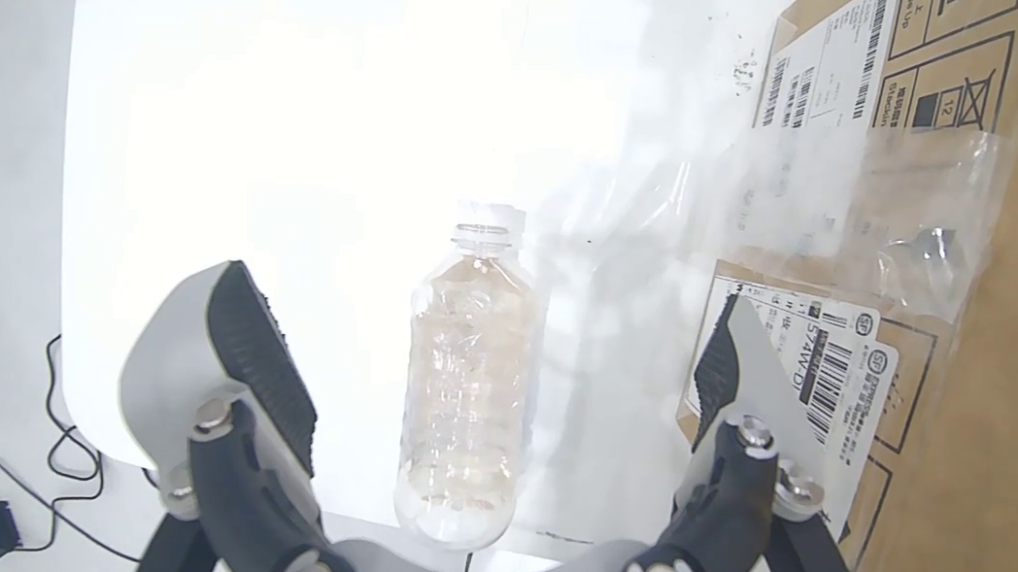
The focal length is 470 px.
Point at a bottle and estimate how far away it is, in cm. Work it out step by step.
Pixel: (474, 313)
Opposite edges: (408, 370), (526, 382)
Size in pixels = sqrt((526 - 408)**2 + (382 - 370)**2) = 119 px
Real size ~ 6.9 cm
Depth = focal length * real size / size in pixels = 470 * 6.9 / 119 = 27.3 cm
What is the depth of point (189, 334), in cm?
8.9
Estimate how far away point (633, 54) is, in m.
0.251
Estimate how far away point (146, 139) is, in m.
0.278
